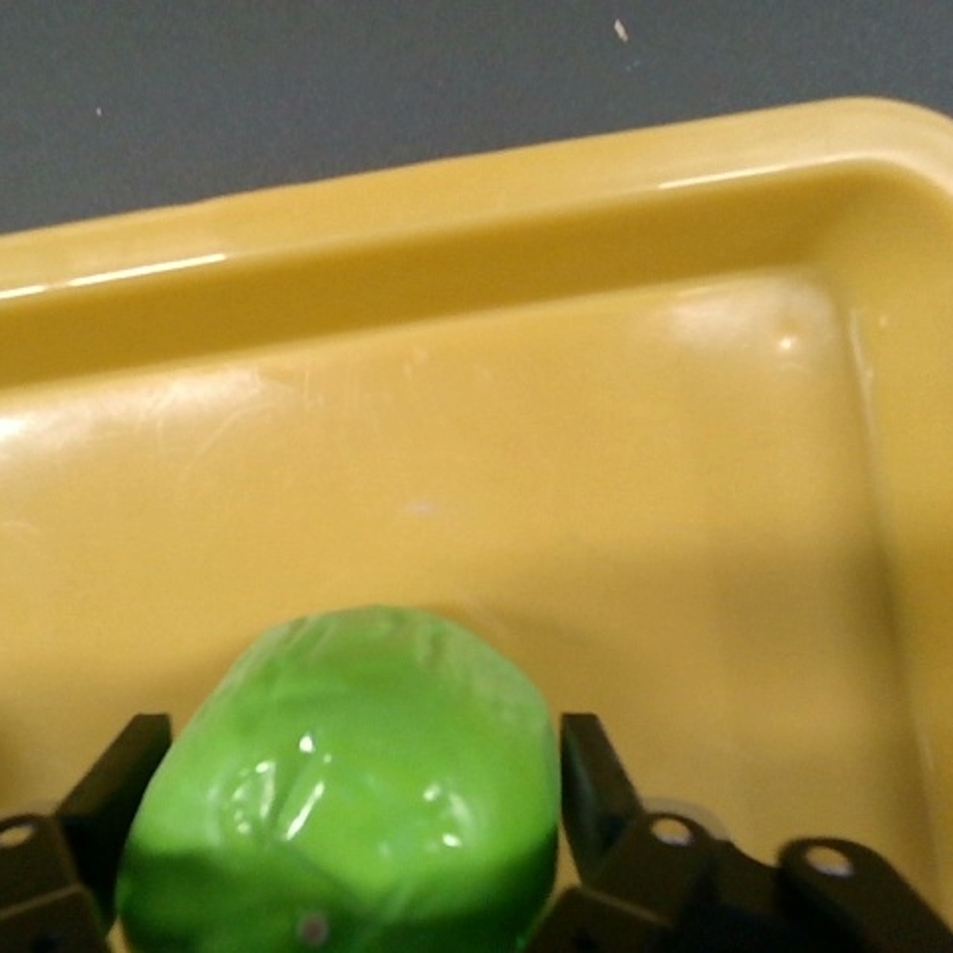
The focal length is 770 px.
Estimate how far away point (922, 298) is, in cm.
15.4
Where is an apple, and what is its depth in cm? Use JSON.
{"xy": [346, 787], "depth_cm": 10.8}
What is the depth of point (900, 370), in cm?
16.1
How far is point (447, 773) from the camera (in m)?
0.111
